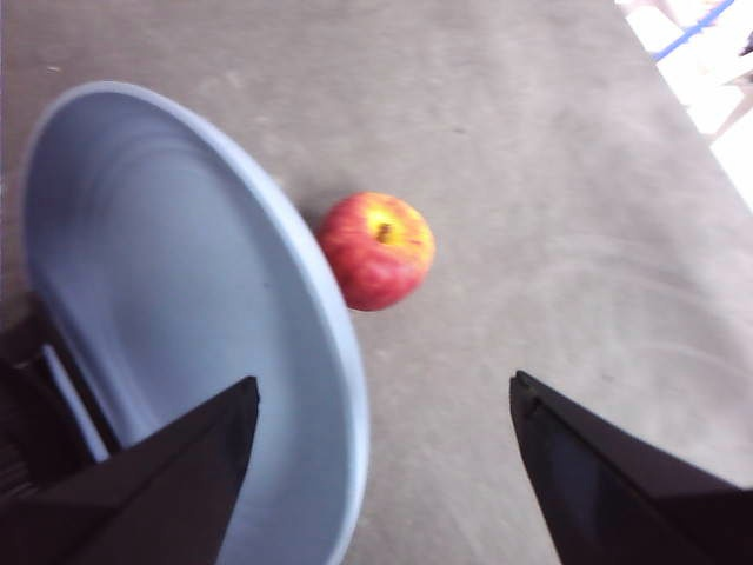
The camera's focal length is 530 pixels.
[request] how much further does the gripper need to advance to be level with the apple at (377, 250)
Answer in metres. Round it.
[reply] roughly 0.20 meters
[request] How far are you from the blue plate at (178, 306)? Measure from the fingertips. Answer in metres. Round it.
[reply] roughly 0.13 meters
[request] Is my end effector aligned on the apple at (377, 250) inside 0.05 meters? Return a boolean.
[reply] true
